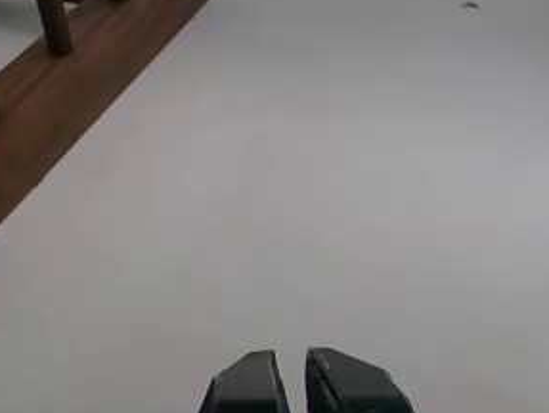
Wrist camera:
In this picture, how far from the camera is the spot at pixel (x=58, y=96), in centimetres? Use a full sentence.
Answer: The distance from the camera to the spot at pixel (x=58, y=96) is 22.0 centimetres.
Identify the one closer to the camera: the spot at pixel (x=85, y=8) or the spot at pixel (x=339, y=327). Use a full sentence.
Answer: Of the two, the spot at pixel (x=85, y=8) and the spot at pixel (x=339, y=327), the one nearest the camera is the spot at pixel (x=339, y=327).
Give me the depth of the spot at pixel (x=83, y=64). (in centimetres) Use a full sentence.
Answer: The z-distance from the camera to the spot at pixel (x=83, y=64) is 23.1 centimetres.
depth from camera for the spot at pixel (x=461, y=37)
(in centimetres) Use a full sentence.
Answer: By my estimate, the spot at pixel (x=461, y=37) is 26.2 centimetres from the camera.
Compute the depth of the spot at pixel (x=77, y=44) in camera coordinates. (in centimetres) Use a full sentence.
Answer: Relative to the camera, the spot at pixel (x=77, y=44) sits at a depth of 23.7 centimetres.
